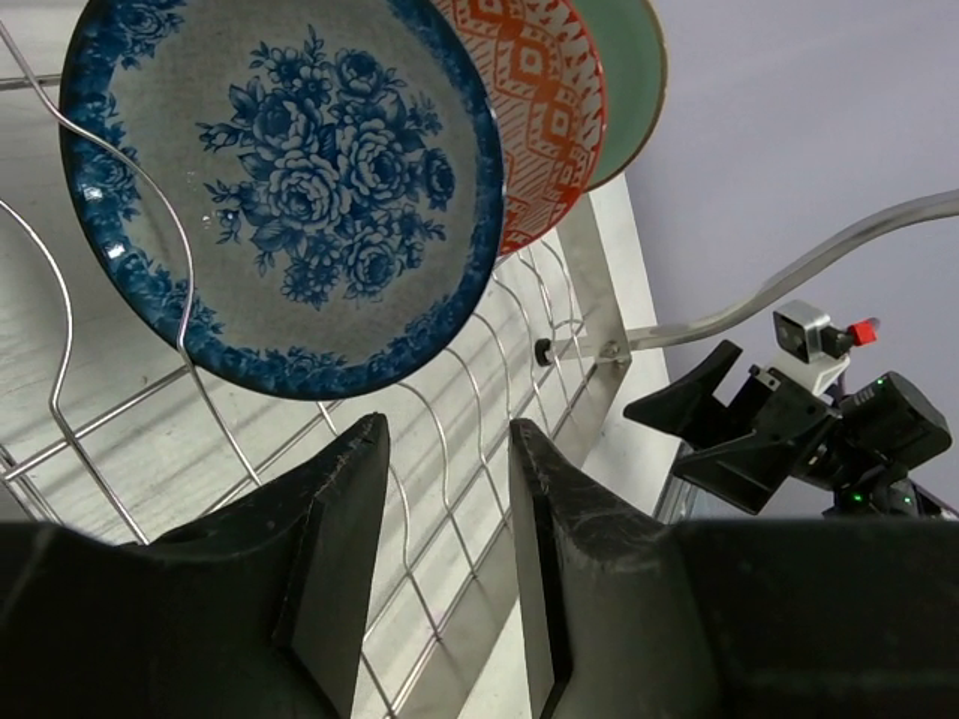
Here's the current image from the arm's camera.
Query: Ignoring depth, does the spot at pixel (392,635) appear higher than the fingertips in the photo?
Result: no
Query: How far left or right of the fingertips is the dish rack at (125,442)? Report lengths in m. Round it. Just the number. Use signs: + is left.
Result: +0.11
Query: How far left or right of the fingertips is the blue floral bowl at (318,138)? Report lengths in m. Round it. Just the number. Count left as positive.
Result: +0.04
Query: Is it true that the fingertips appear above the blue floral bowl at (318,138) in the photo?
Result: no
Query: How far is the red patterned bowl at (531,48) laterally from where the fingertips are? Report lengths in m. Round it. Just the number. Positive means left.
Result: -0.03
